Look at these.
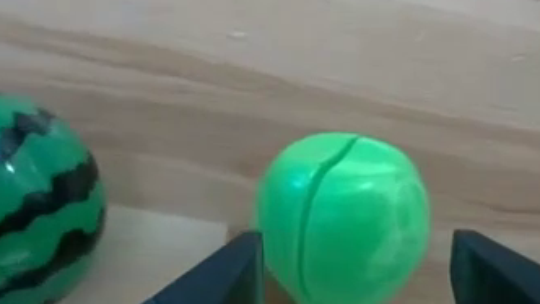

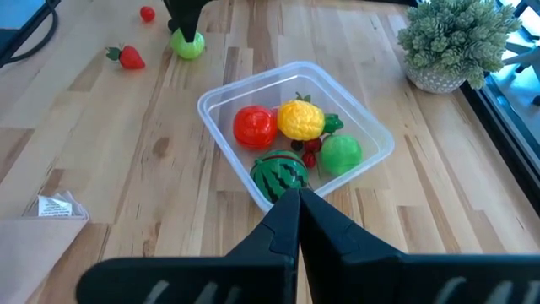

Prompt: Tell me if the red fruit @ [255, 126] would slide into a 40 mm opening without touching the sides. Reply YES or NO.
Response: NO

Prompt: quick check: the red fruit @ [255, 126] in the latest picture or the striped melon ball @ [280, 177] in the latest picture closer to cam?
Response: striped melon ball

